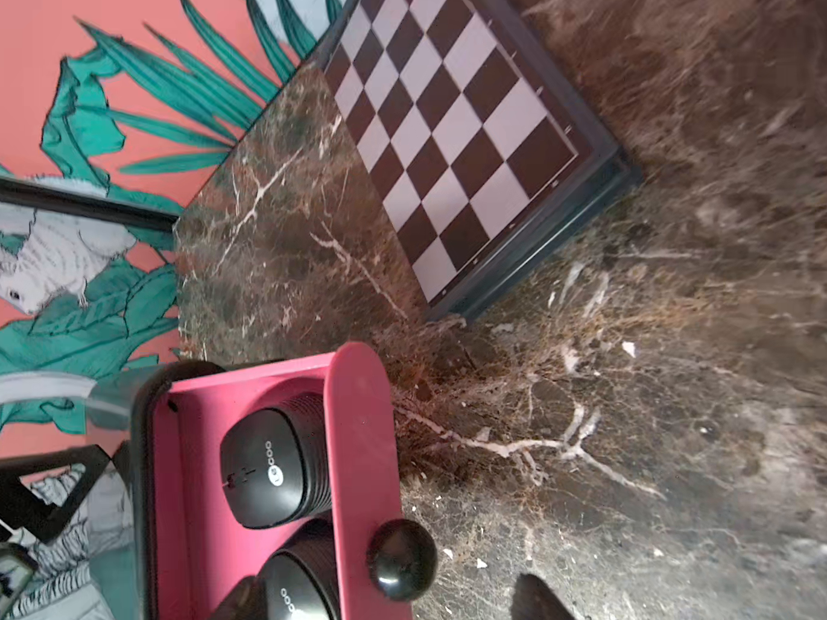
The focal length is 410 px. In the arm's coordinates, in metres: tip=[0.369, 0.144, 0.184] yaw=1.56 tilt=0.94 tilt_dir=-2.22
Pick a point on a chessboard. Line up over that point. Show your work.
Chessboard: pixel (468, 142)
Going straight down, the gripper lands at: (631, 478)
Offset right in the image ≈ -0.069 m
Offset up in the image ≈ 0.177 m
Image right, in the arm's axes = (cos(yaw), sin(yaw)) = (cos(1.56), sin(1.56)) = (0.011, 1.000)
Image up, in the arm's axes = (-sin(yaw), cos(yaw)) = (-1.000, 0.011)
Move = offset right × image right + offset up × image up = -0.069 × (0.011, 1.000) + 0.177 × (-1.000, 0.011) = (-0.178, -0.067) m
Target = tip + move = (0.369, 0.144) + (-0.178, -0.067) = (0.191, 0.077) m
Length of the move = √((-0.178)² + (-0.067)²) = 0.190 m
Lined up before moving (within 0.02 m)? 0.190 ≥ 0.02, so no
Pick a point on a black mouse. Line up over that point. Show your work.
Black mouse: pixel (300, 572)
Going straight down, the gripper lands at: (631, 478)
Offset right in the image ≈ -0.098 m
Offset up in the image ≈ -0.037 m
Image right, in the arm's axes = (cos(yaw), sin(yaw)) = (cos(1.56), sin(1.56)) = (0.011, 1.000)
Image up, in the arm's axes = (-sin(yaw), cos(yaw)) = (-1.000, 0.011)
Move = offset right × image right + offset up × image up = -0.098 × (0.011, 1.000) + (-0.037) × (-1.000, 0.011) = (0.036, -0.098) m
Target = tip + move = (0.369, 0.144) + (0.036, -0.098) = (0.405, 0.046) m
Length of the move = √(0.036² + (-0.098)²) = 0.104 m
Lined up before moving (within 0.02 m)? 0.104 ≥ 0.02, so no
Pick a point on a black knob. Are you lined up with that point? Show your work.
Black knob: pixel (400, 554)
Going straight down, the gripper lands at: (631, 478)
Offset right in the image ≈ -0.048 m
Offset up in the image ≈ -0.019 m
Image right, in the arm's axes = (cos(yaw), sin(yaw)) = (cos(1.56), sin(1.56)) = (0.011, 1.000)
Image up, in the arm's axes = (-sin(yaw), cos(yaw)) = (-1.000, 0.011)
Move = offset right × image right + offset up × image up = -0.048 × (0.011, 1.000) + (-0.019) × (-1.000, 0.011) = (0.018, -0.048) m
Target = tip + move = (0.369, 0.144) + (0.018, -0.048) = (0.387, 0.096) m
Length of the move = √(0.018² + (-0.048)²) = 0.051 m
Lined up (within 0.02 m)? 0.051 ≥ 0.02, so no
